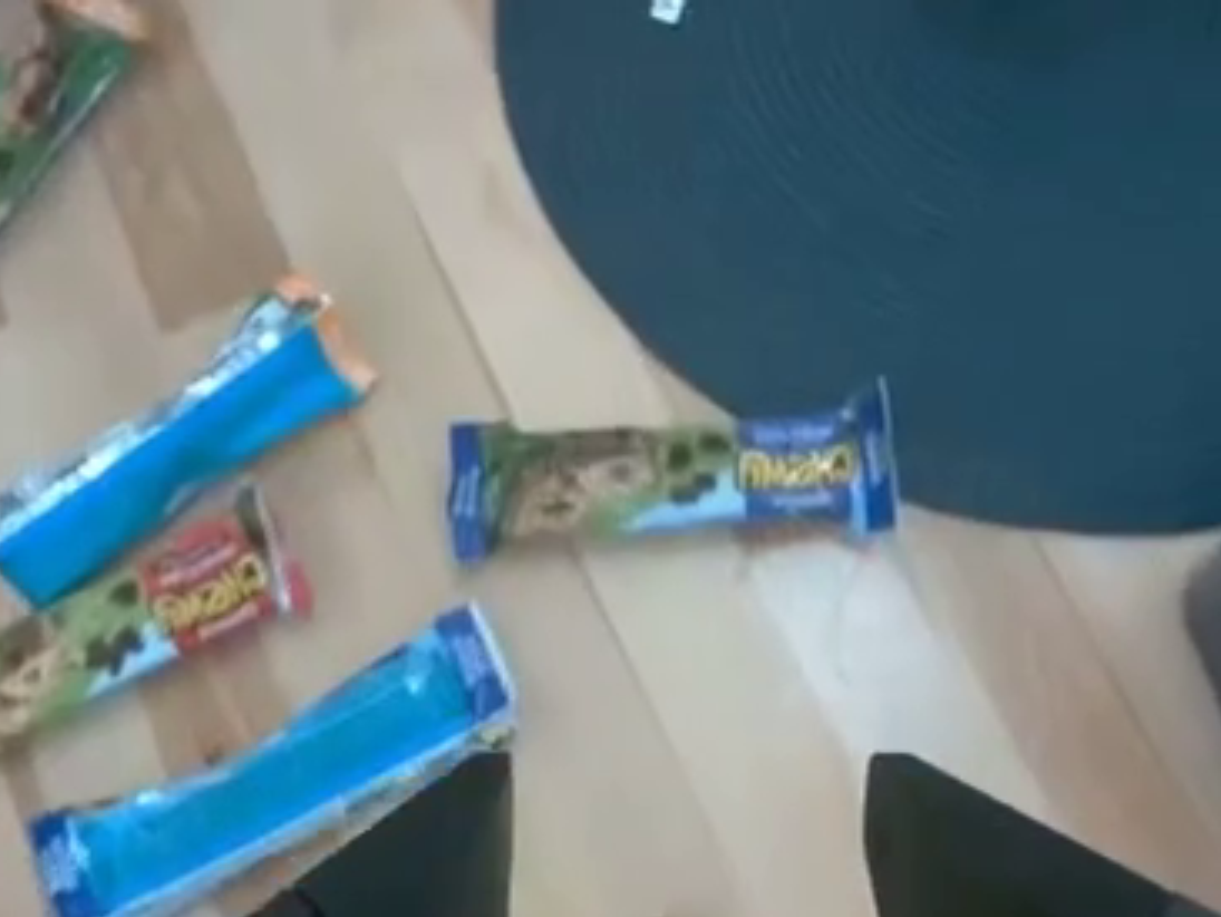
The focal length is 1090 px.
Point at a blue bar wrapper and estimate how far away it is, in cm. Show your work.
Pixel: (142, 851)
Edges: (53, 899), (507, 670)
Span in pixels = √((507 − 53)² + (899 − 670)²) = 508 px
Physical span ≈ 13.7 cm
Depth = focal length × physical span / span in pixels = 1090 × 13.7 / 508 = 29.4 cm
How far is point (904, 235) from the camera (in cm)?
34.5
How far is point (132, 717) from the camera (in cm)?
31.7
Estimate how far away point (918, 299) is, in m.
0.339
